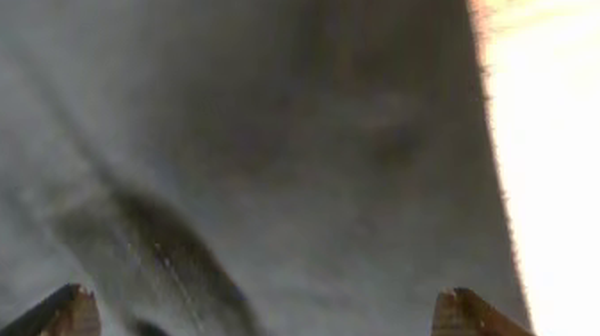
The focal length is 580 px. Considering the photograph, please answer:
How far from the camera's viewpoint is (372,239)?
185mm

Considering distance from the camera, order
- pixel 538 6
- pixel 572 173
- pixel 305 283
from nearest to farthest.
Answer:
pixel 538 6 → pixel 572 173 → pixel 305 283

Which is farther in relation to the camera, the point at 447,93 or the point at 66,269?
the point at 66,269

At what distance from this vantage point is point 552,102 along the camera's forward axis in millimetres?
157

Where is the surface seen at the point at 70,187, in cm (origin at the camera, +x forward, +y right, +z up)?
(18.1, -7.3, -0.6)

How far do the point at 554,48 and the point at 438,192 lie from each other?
0.053 meters

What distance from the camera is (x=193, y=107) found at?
0.528 ft

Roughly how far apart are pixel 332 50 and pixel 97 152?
7.8 cm

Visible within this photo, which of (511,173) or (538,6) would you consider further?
(511,173)

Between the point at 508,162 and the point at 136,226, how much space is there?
0.115m

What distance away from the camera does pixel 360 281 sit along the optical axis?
192mm

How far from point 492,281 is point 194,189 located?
10.0 cm

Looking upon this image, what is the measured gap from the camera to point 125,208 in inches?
7.17

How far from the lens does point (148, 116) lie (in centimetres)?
16.4

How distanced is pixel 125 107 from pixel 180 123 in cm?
1.7

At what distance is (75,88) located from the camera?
0.161 metres

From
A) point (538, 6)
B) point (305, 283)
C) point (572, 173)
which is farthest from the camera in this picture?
point (305, 283)

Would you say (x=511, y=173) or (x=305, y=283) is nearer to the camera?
(x=511, y=173)

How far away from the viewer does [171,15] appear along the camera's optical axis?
146 mm

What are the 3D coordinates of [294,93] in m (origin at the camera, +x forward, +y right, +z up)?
(0.157, -0.002, 0.021)

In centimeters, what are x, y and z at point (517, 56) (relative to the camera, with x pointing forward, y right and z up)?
(15.0, 5.6, 2.9)

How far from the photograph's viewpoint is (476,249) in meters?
0.188

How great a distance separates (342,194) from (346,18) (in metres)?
0.055
